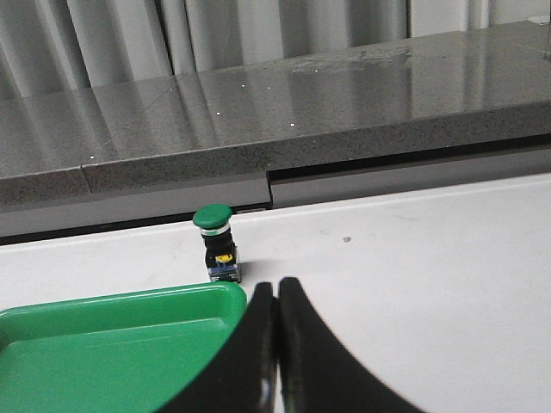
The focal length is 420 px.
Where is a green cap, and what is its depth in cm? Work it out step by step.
Pixel: (213, 215)
Edges: (192, 218), (232, 214)
Size in pixels = √((232 − 192)² + (218 − 214)²) = 40 px
True size ≈ 3.7 cm
Depth = focal length × true size ÷ size in pixels = 420 × 3.7 ÷ 40 = 38.9 cm
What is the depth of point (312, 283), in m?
0.418
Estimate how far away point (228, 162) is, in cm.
52.6
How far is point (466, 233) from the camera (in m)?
0.453
